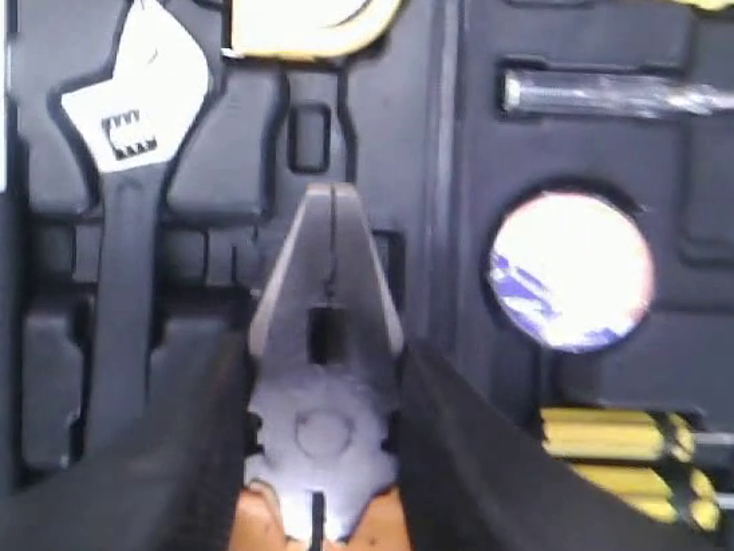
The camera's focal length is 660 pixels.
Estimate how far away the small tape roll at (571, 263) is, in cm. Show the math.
Physical size: about 5.4 cm
Opposite edges: (536, 199), (609, 345)
Size in pixels = sqrt((609 - 536)^2 + (345 - 199)^2) = 163 px
Depth = focal length * physical size / size in pixels = 660 * 5.4 / 163 = 21.9 cm
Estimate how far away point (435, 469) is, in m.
0.074
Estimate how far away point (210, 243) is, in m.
0.243
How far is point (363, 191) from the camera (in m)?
0.223
